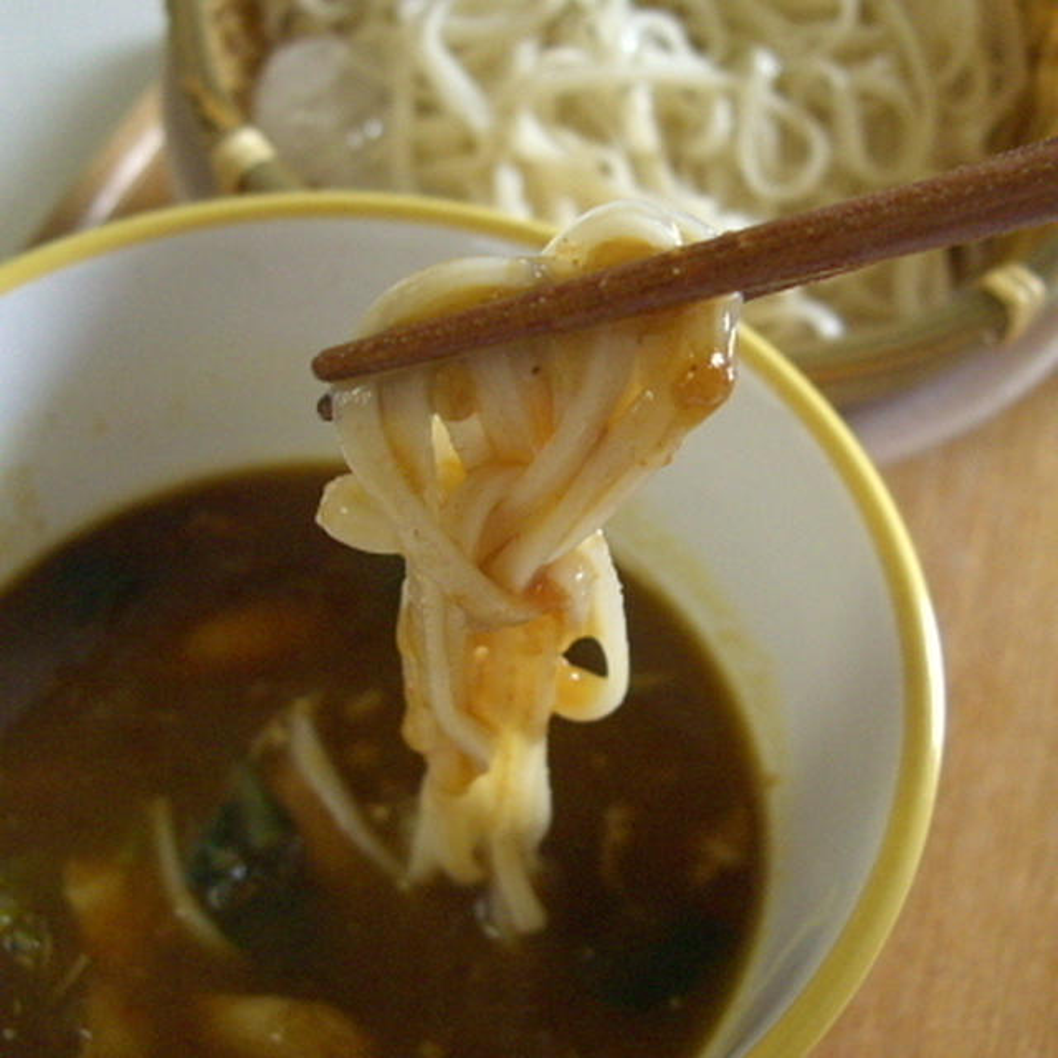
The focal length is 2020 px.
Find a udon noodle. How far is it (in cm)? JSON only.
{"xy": [513, 531], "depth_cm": 18.7}
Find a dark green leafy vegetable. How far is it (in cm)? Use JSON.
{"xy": [247, 858], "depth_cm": 22.4}
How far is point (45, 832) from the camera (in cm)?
22.4
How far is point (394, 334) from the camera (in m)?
0.181
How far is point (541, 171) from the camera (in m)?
0.320
